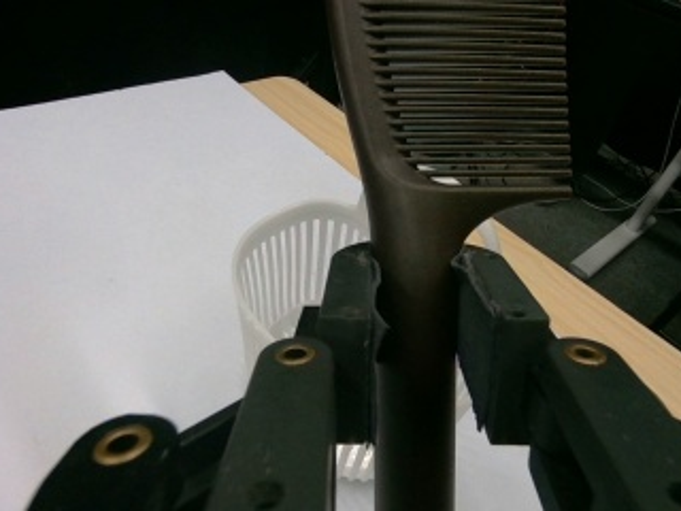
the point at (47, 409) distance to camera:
261 millimetres
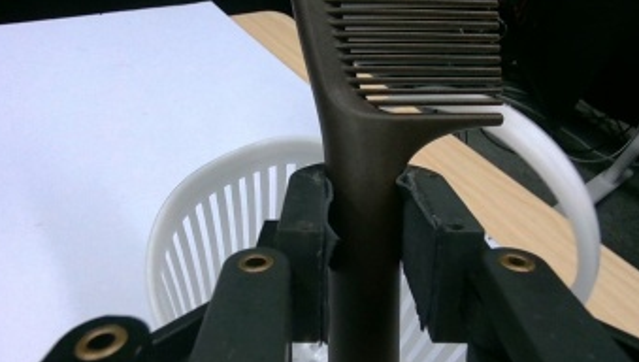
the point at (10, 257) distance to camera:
214 millimetres
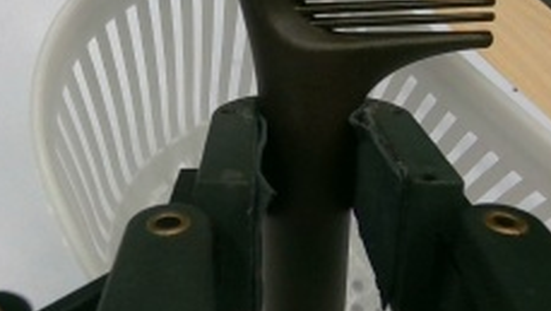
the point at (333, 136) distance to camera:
85 millimetres
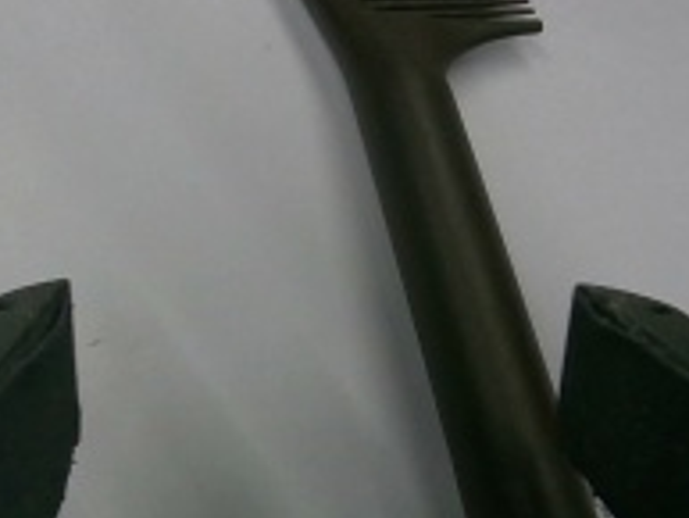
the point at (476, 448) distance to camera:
124 millimetres
